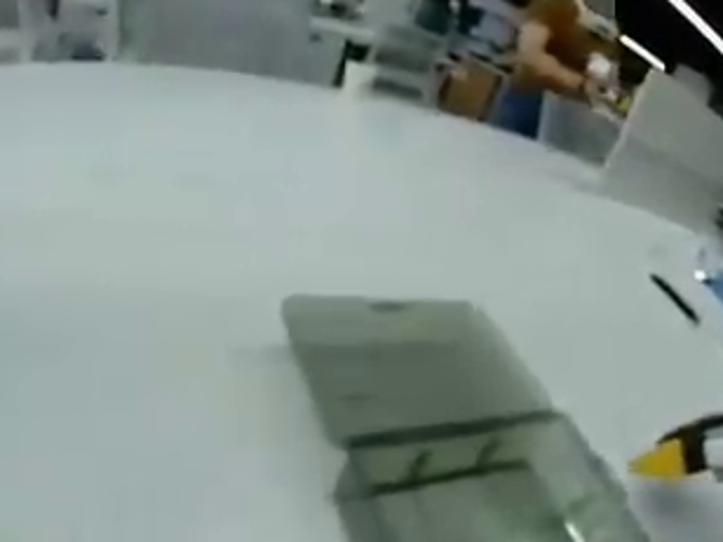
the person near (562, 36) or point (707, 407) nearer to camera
point (707, 407)

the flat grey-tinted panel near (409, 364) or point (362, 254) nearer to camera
the flat grey-tinted panel near (409, 364)

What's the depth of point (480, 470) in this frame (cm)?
30.0 cm

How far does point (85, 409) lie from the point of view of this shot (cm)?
25.1 cm

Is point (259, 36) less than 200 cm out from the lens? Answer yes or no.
yes

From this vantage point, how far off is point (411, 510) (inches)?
10.3 in

